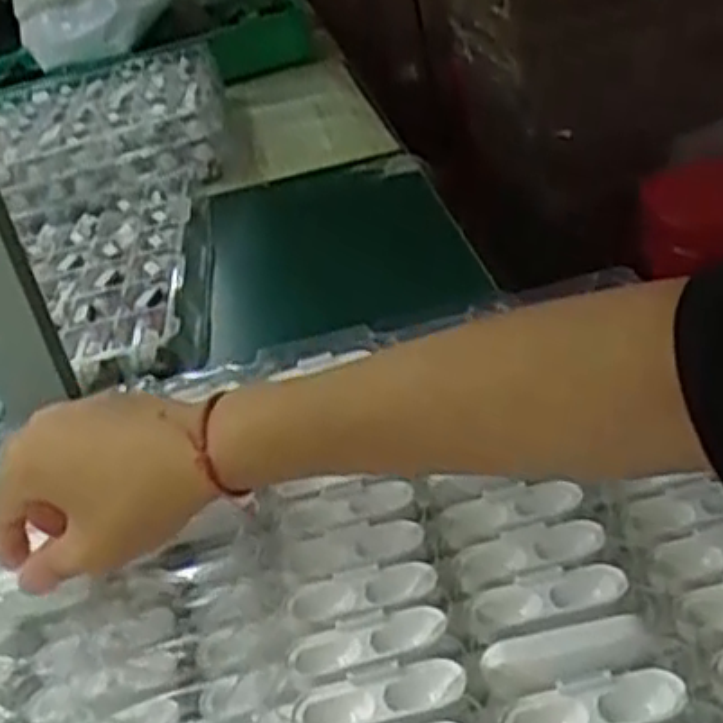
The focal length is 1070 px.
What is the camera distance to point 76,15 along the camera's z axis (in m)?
1.691

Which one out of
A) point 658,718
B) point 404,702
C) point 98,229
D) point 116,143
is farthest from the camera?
point 116,143

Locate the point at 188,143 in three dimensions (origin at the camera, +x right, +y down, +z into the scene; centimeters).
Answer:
(-19.9, -25.1, 124.5)

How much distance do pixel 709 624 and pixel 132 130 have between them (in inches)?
39.51

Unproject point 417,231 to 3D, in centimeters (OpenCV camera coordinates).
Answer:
(6.2, -14.3, 118.0)

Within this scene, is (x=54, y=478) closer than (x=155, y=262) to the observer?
Yes

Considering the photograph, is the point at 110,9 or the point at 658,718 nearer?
the point at 658,718

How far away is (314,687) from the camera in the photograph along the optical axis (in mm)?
414

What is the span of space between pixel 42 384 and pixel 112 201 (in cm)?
55.2

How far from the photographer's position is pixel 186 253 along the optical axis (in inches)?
38.98

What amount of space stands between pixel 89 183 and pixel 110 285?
31.9 centimetres

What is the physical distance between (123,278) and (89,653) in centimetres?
53.2

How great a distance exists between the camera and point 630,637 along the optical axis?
1.292 ft

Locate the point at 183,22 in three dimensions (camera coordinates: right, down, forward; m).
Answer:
(-0.291, -0.554, 1.770)

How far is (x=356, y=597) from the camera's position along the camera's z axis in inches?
18.02

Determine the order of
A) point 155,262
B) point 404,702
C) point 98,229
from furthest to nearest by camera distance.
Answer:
1. point 98,229
2. point 155,262
3. point 404,702

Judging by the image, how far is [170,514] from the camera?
0.437m

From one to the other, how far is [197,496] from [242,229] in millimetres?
834

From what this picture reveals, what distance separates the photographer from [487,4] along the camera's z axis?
2.064 m

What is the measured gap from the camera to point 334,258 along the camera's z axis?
4.031 ft

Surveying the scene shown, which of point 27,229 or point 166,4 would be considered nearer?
point 27,229

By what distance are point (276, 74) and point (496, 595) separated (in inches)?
53.69

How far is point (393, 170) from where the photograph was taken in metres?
1.165
